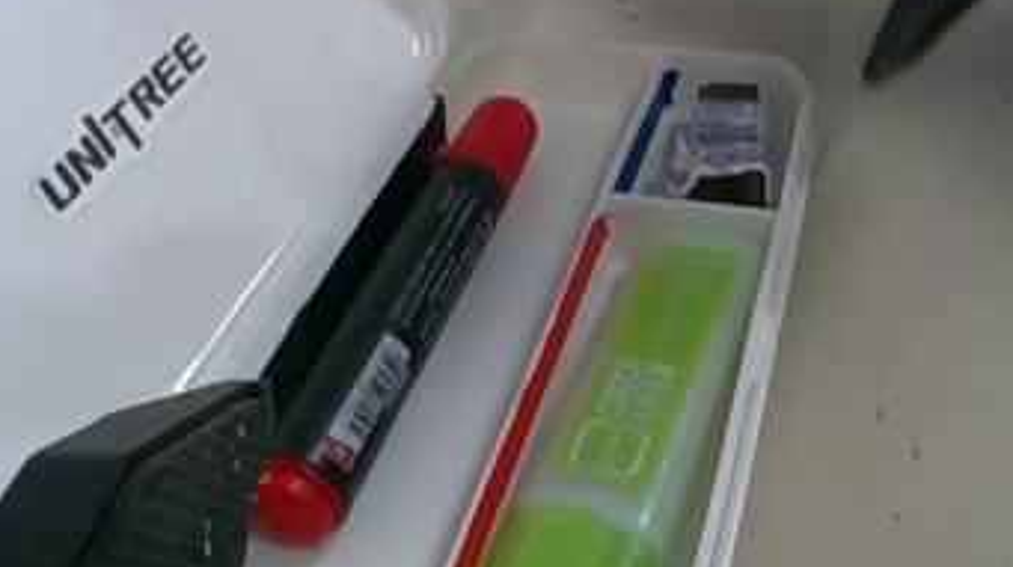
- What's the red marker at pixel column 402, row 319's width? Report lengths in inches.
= 0.7
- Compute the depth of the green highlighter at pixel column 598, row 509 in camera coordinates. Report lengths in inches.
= 7.6
